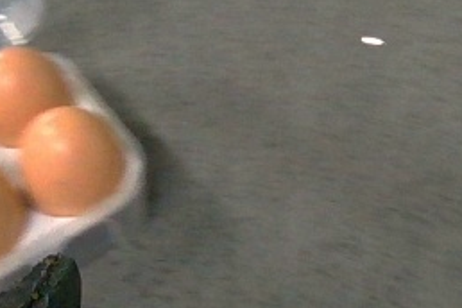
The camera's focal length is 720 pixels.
Give me the depth of the egg at pixel x=72, y=156. Use cm. No need to be exact.
28
How much is the width of the egg at pixel x=72, y=156 in cm? No need to be exact.
4
